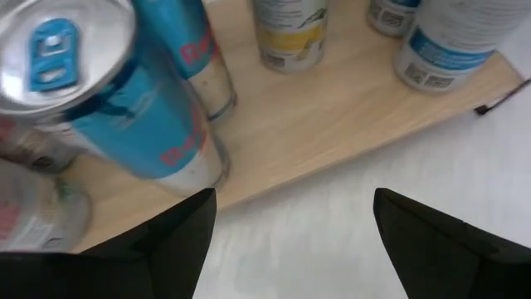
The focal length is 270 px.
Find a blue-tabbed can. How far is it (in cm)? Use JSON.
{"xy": [98, 90], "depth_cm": 7.6}
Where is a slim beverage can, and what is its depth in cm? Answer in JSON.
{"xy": [45, 204], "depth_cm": 16.1}
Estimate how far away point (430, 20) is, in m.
0.165
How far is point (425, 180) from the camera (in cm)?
23.5
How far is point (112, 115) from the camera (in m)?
0.084
